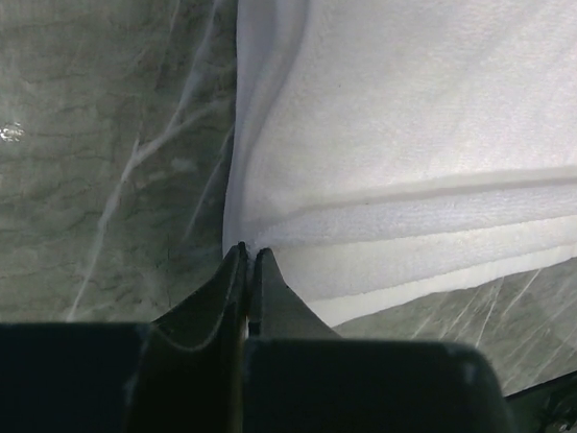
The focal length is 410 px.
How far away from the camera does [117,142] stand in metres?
0.129

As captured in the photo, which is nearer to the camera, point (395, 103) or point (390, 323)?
point (395, 103)

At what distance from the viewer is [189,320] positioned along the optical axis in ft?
0.265

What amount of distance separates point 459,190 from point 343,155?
0.074 metres

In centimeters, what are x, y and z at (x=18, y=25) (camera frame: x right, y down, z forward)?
(-7.2, -5.1, 10.4)

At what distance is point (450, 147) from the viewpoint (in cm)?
18.7

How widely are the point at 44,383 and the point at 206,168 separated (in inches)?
4.76

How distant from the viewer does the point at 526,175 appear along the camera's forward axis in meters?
0.219

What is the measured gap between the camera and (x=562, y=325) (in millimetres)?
361

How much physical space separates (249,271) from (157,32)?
0.077 metres

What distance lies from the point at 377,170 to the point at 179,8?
10.0cm

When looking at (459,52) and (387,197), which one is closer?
(459,52)

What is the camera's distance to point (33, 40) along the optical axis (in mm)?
107

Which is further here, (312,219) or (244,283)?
(312,219)

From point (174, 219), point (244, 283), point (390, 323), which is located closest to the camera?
point (244, 283)

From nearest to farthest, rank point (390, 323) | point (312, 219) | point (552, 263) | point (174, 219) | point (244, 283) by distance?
point (244, 283) < point (174, 219) < point (312, 219) < point (390, 323) < point (552, 263)

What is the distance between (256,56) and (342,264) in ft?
0.325

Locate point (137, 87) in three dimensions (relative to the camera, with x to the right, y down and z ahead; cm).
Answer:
(-4.7, -4.0, 12.4)

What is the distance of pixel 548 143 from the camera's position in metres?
0.213

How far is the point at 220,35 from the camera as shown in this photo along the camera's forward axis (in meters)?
0.129

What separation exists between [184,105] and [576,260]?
0.319 meters

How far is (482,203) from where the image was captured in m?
0.208

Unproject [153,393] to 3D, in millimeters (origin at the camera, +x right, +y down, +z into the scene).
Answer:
(-13, 18, 40)
